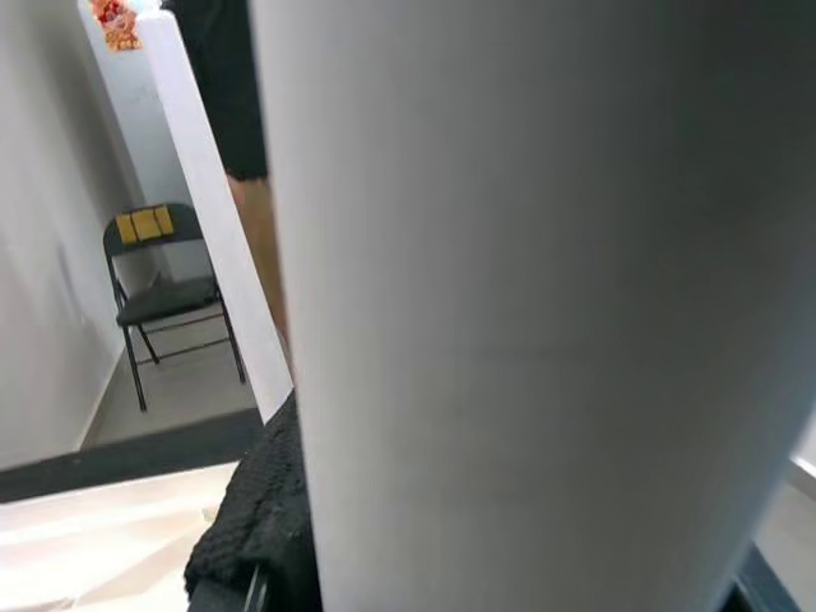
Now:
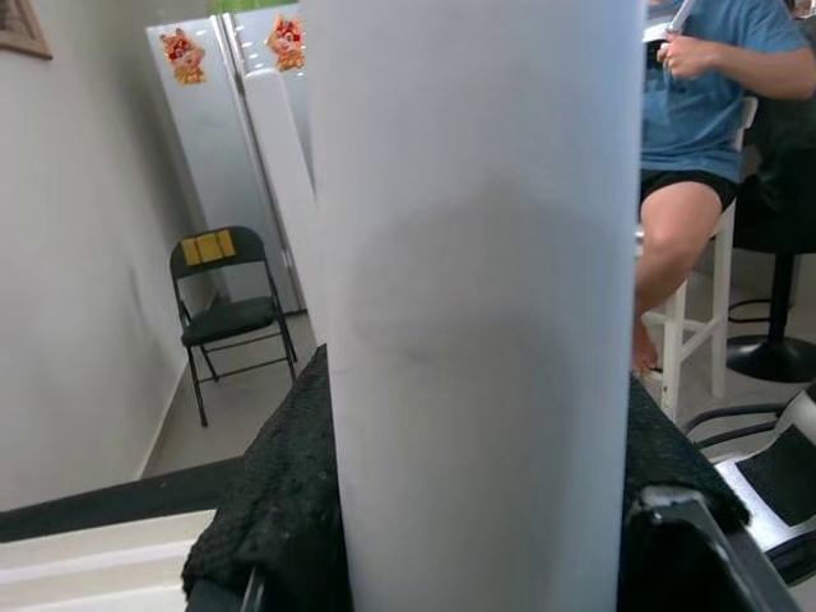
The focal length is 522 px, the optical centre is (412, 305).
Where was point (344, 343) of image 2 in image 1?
moved
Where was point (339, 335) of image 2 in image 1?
moved
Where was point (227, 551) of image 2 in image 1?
on the gripper
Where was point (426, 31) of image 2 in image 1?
out of view
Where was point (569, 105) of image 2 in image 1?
out of view
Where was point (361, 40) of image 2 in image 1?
out of view
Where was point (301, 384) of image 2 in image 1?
on the gripper
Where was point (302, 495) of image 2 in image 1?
on the gripper
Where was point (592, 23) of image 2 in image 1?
out of view
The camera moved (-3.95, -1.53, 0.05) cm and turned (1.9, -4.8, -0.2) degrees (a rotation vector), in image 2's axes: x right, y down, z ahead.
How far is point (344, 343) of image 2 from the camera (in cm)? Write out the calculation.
In image 1: it moved, so can't triangulate
Depth ≈ 6.2 cm
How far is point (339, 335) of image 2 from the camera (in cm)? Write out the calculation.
In image 1: it moved, so can't triangulate
Depth ≈ 6.3 cm
